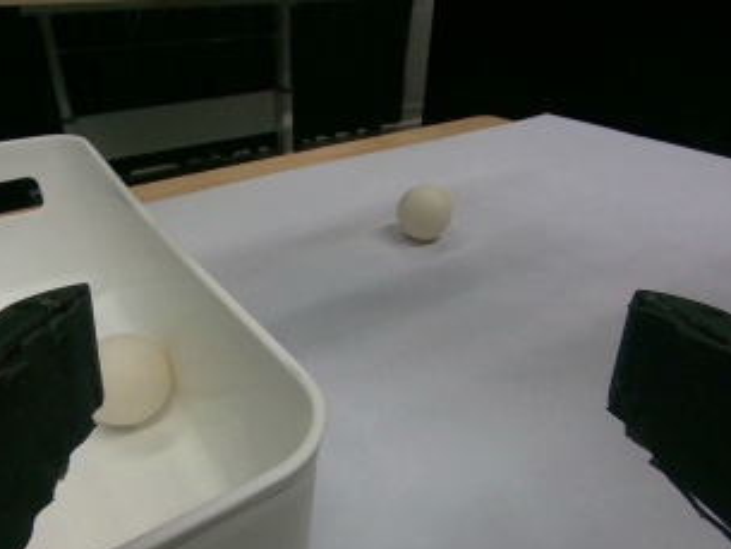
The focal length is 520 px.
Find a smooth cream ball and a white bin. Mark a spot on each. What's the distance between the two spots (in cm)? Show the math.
Smooth cream ball: pixel (133, 358), depth ≈ 23.7 cm
White bin: pixel (185, 492), depth ≈ 20.7 cm
Gap in the image plane ≈ 5.9 cm
Depth gap = 23.7 - 20.7 = 3.0 cm
Total distance = sqrt(gap in the image plane^2 + depth gap^2) = sqrt(5.9^2 + 3.0^2) = 6.6 cm
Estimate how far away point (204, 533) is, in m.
0.094
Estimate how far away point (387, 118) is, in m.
2.675
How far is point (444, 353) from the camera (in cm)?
28.3
